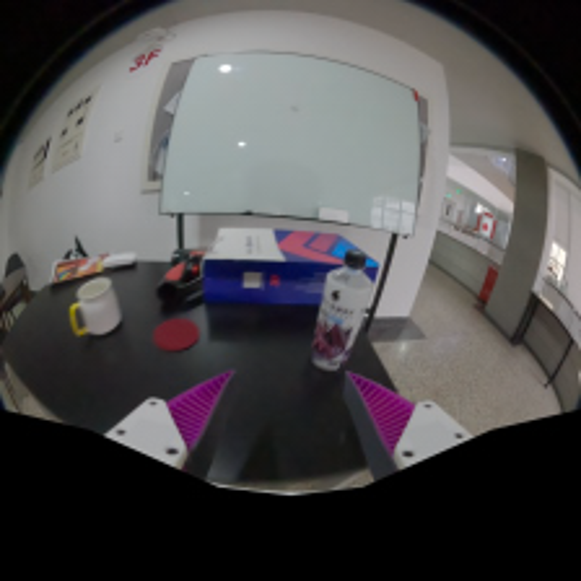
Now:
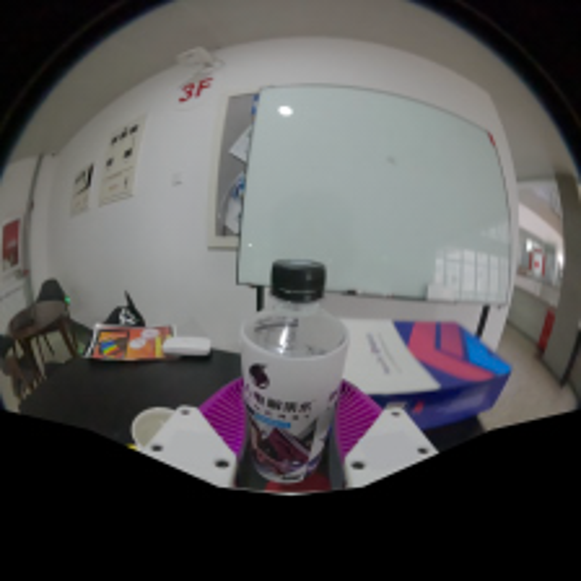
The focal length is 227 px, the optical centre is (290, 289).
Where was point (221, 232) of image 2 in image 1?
[152, 177]
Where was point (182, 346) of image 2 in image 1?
[116, 258]
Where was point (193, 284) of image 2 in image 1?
[128, 226]
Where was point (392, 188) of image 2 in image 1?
[291, 130]
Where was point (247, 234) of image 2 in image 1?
[169, 173]
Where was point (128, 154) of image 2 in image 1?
[80, 122]
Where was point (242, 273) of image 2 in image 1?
[163, 205]
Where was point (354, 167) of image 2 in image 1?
[259, 115]
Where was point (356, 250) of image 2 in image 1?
[255, 180]
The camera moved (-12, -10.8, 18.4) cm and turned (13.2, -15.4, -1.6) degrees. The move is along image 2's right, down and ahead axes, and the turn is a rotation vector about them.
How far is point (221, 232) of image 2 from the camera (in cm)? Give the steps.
Match in image 1: (152, 177)
Lens distortion: too large to triangulate
Depth: about 123.1 cm
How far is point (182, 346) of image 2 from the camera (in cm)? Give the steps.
Match in image 1: (116, 258)
Lens distortion: too large to triangulate
Depth: about 51.6 cm
